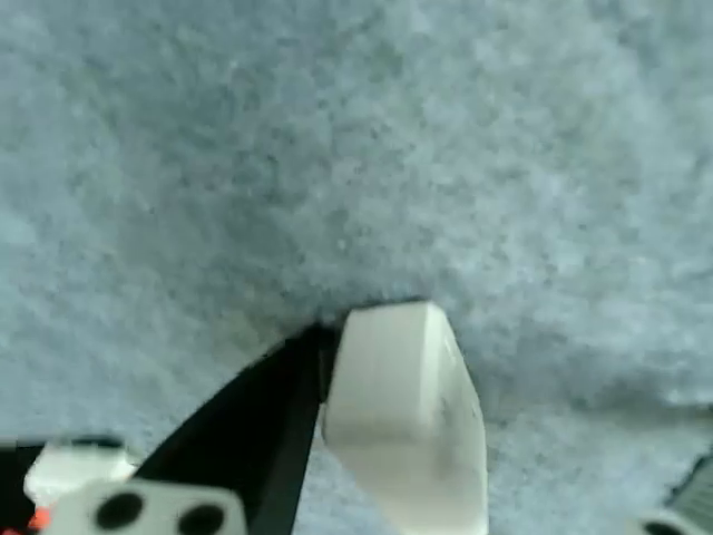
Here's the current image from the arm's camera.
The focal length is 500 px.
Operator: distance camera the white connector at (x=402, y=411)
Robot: 8.6 cm
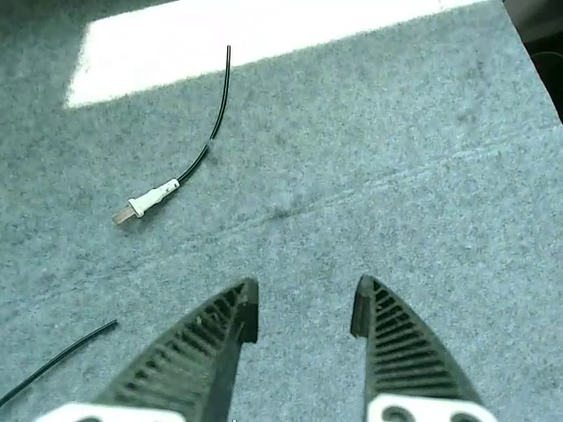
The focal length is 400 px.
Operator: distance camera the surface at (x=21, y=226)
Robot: 28.6 cm
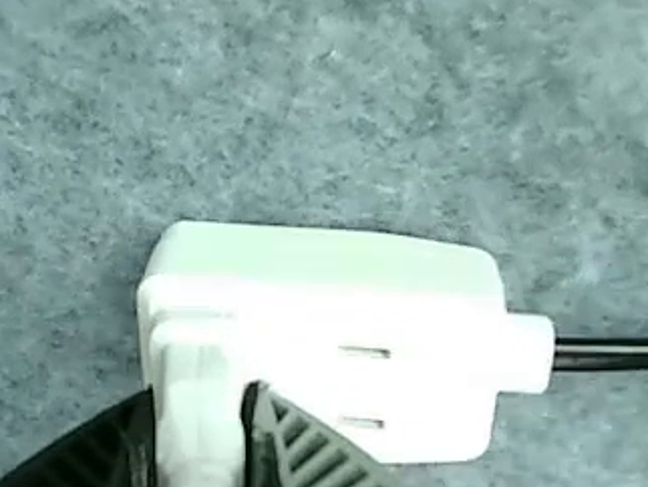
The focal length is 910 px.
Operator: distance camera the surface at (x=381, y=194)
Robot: 12.3 cm
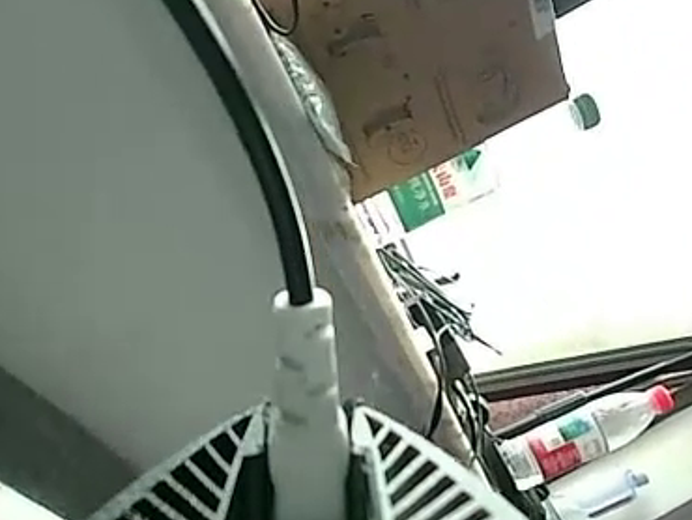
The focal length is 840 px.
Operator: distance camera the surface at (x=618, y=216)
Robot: 195.5 cm
